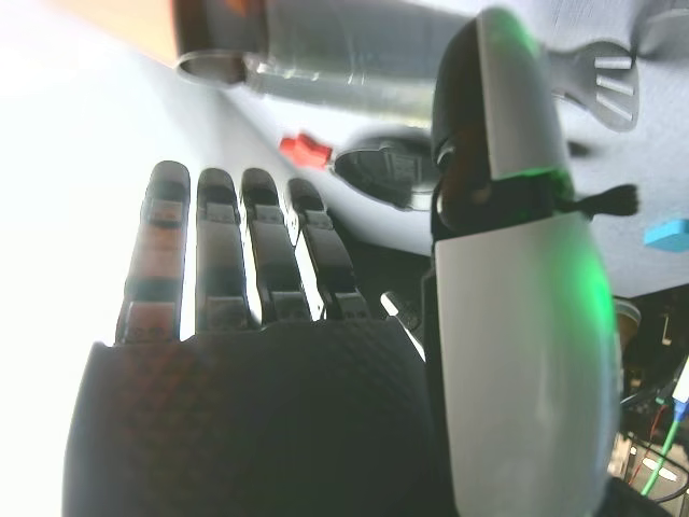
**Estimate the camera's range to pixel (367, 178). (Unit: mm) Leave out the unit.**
419

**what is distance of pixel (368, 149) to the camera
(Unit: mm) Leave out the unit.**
373

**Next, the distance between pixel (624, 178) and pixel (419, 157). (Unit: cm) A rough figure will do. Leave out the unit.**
18

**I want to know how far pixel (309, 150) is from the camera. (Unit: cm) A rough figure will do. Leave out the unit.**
42

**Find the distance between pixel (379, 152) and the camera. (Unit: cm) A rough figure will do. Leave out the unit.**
36

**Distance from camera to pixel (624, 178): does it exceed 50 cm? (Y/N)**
N

